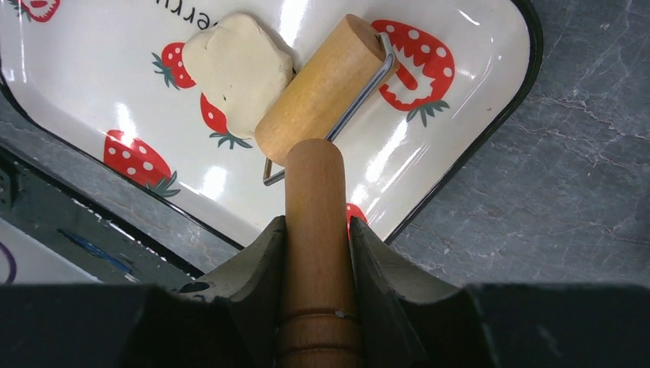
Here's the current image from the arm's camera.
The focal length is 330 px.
Estimate, in the real 3D scene, the distance from point column 427, row 46 to point column 520, row 261. Report lengths in centimetres. Leave out the unit.
Answer: 17.3
From the camera, how far is point column 542, row 221 in centimetres? Leave out the unit.
Answer: 22.7
Of point column 176, row 136 and point column 188, row 60, which lies nearer to the camera?
Answer: point column 188, row 60
Between point column 176, row 136 and point column 542, row 221, how far is it in centimetres? Leave out the unit.
Answer: 28.6
Between point column 228, row 23 and point column 520, row 261, what's closest to the camera?
Answer: point column 228, row 23
Could you check which is nearer to the camera, point column 427, row 46 or point column 159, row 125?
Answer: point column 427, row 46
What is the direct line distance between point column 159, row 125 and point column 228, row 23 in centimetres? Leave out the unit.
Answer: 11.2
